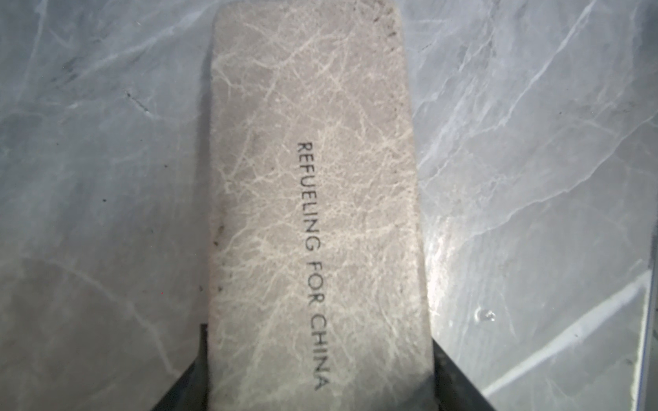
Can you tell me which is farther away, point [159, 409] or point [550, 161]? point [550, 161]
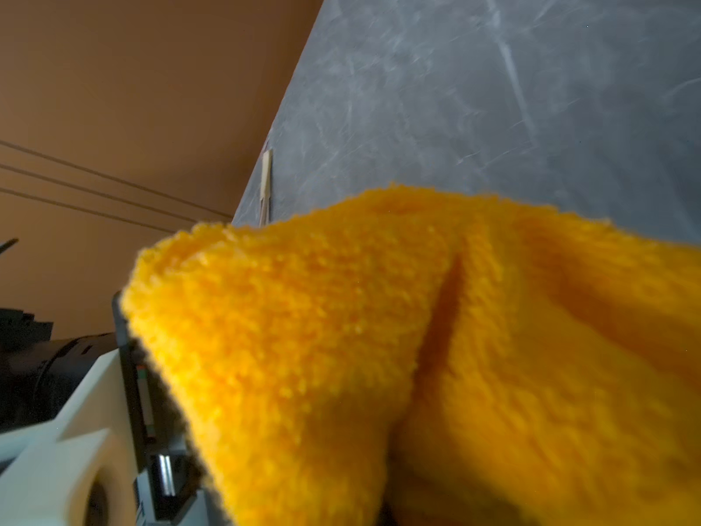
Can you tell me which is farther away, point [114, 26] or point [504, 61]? point [114, 26]
